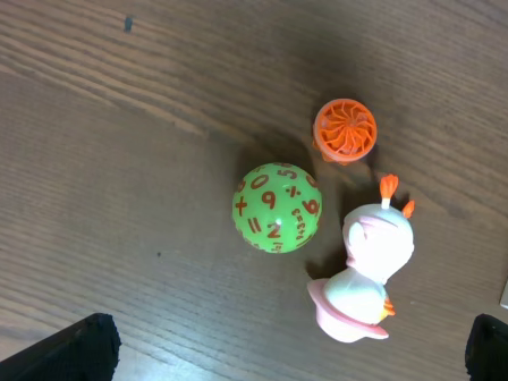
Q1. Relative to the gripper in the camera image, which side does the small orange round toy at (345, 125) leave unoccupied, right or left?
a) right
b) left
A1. b)

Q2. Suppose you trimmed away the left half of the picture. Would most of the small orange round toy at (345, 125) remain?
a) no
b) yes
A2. b)

